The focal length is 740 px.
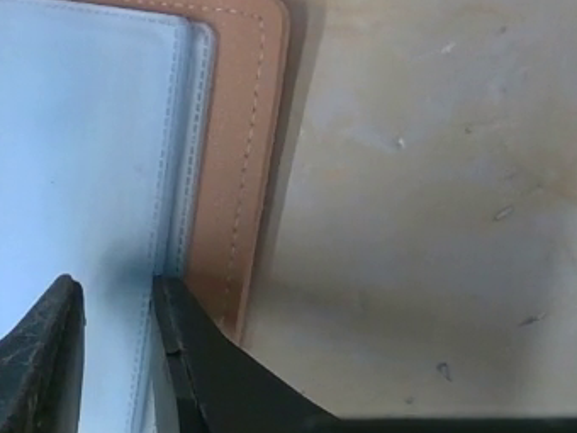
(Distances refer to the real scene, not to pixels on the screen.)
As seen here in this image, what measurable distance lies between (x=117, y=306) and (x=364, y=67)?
0.07 m

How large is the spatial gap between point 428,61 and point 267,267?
1.92 inches

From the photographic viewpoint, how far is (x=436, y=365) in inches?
5.40

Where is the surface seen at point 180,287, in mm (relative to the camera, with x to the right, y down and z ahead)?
(-20, 13, 135)

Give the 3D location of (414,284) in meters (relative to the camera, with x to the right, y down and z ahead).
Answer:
(0.021, 0.012, 0.136)

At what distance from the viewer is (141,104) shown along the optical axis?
147 mm

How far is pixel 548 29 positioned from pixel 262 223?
5.9 cm

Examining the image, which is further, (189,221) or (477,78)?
(189,221)

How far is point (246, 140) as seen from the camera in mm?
144

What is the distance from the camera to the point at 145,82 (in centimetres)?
14.6

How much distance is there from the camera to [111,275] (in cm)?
15.5

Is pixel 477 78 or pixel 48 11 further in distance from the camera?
pixel 48 11

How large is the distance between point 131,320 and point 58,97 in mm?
51

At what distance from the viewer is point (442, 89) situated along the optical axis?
5.12 inches

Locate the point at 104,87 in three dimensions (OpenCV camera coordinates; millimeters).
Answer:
(-39, -27, 150)

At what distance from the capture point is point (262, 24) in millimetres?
140

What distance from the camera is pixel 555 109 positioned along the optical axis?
0.407ft

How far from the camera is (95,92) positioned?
0.15 metres

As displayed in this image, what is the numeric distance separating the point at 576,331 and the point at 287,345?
0.05 meters

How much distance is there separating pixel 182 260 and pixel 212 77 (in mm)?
38
